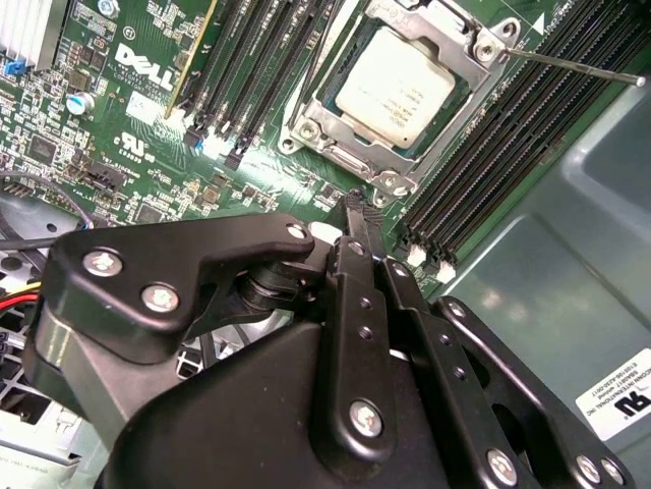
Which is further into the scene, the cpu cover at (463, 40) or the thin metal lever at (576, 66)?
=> The cpu cover is the more distant one.
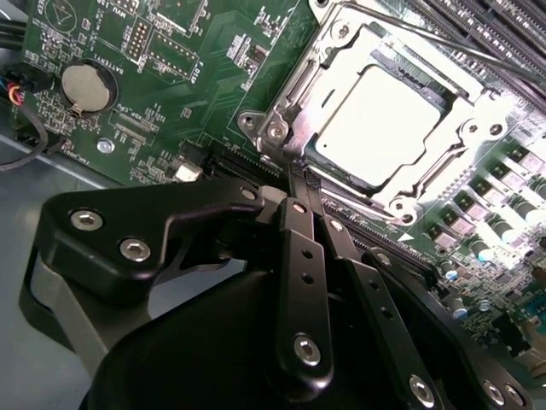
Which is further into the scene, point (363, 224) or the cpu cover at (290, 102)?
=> Point (363, 224) is the more distant one.
